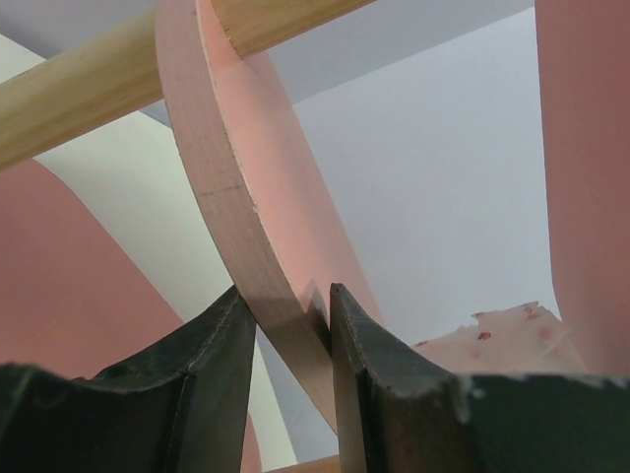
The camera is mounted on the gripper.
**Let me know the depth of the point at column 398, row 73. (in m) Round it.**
0.63 metres

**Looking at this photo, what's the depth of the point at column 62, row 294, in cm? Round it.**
26 centimetres

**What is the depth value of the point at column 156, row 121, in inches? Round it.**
20 inches

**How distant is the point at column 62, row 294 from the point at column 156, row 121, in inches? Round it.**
13 inches

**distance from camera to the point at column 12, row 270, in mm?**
226 millimetres

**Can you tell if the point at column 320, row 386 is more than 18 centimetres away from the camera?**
no

